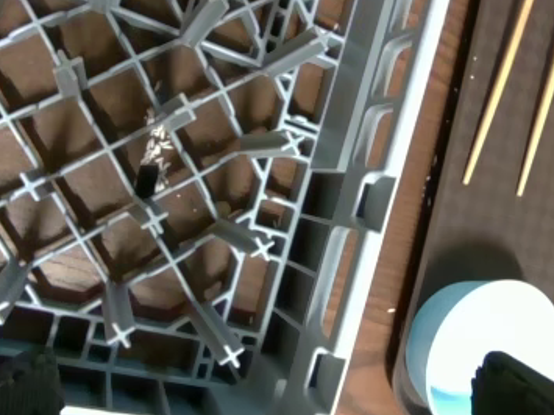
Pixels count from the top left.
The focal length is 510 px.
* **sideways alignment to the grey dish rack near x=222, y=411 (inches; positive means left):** 1
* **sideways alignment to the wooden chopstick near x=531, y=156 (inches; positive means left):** -8
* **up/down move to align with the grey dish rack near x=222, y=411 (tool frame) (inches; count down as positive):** 7
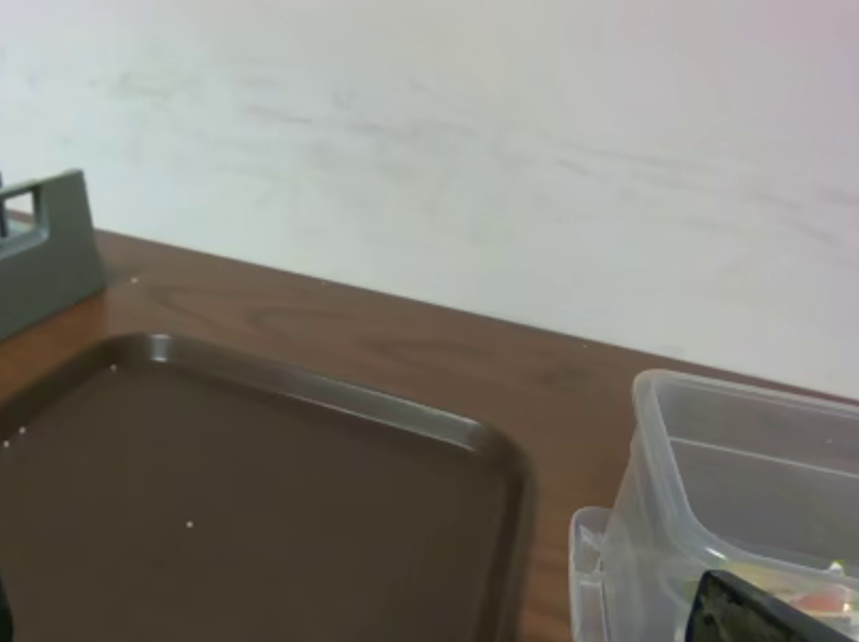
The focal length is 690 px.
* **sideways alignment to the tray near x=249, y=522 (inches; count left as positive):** 2
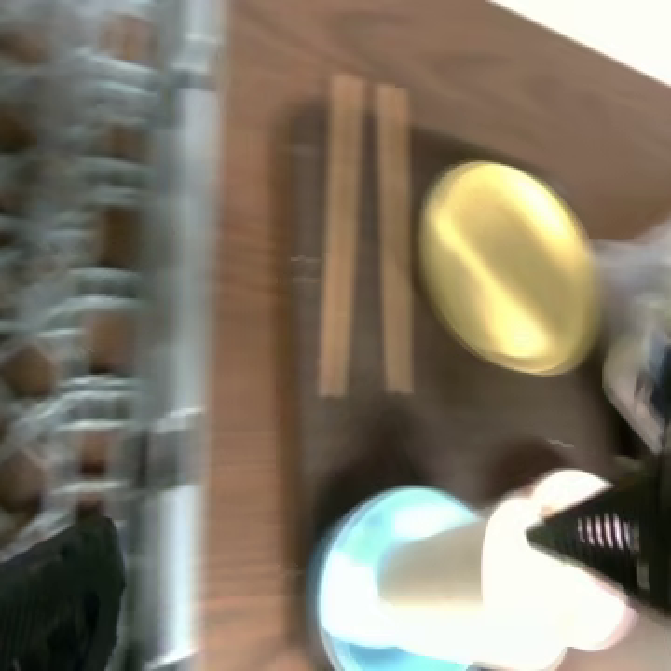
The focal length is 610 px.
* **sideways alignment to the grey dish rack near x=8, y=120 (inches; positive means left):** 8
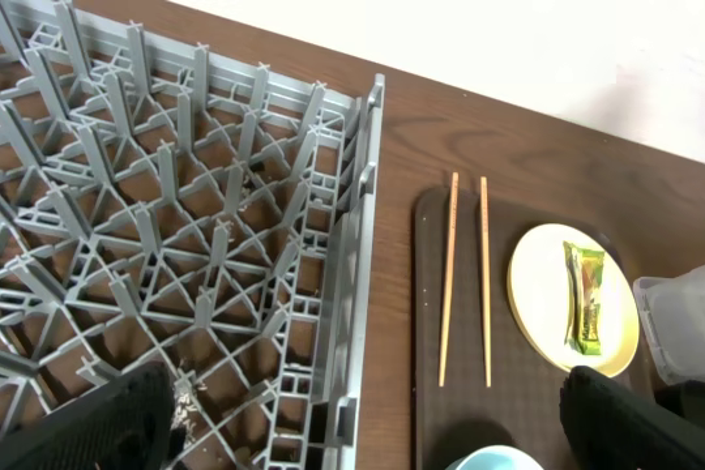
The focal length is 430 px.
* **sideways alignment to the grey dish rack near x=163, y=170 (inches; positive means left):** 6
